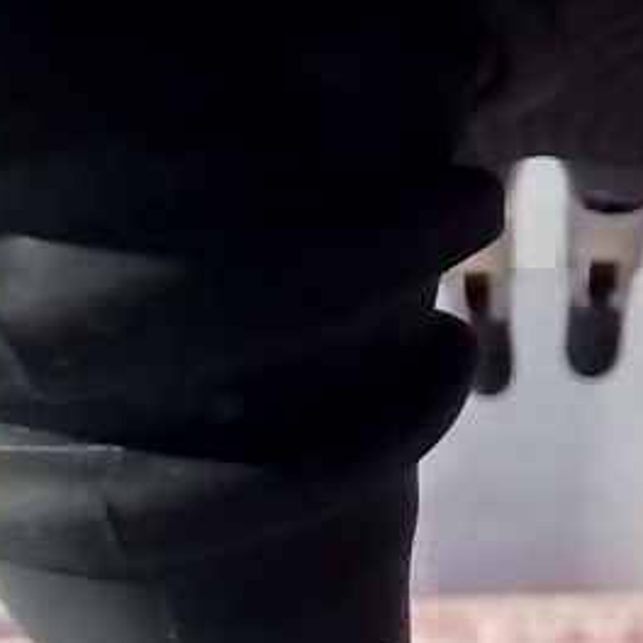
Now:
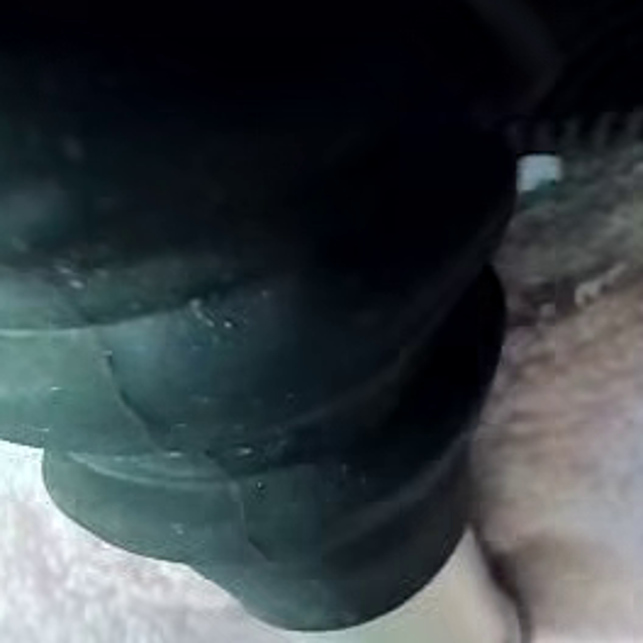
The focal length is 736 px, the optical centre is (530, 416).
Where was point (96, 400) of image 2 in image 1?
moved
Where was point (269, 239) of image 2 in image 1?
on the gripper
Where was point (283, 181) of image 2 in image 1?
on the gripper
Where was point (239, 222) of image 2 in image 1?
on the gripper
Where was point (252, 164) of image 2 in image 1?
on the gripper
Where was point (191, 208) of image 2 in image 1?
on the gripper
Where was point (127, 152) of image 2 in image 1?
on the gripper
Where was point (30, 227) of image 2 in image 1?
on the gripper
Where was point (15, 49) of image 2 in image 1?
on the gripper
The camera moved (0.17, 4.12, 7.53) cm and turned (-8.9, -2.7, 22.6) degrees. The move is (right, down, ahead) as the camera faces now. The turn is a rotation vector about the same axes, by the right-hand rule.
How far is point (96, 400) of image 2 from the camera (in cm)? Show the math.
Same point in image 1: it moved, so can't triangulate
Depth by eye ≈ 5.8 cm
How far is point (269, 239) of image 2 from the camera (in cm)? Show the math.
Same point in image 1: it moves with the camera, so can't triangulate
Depth by eye ≈ 5.6 cm
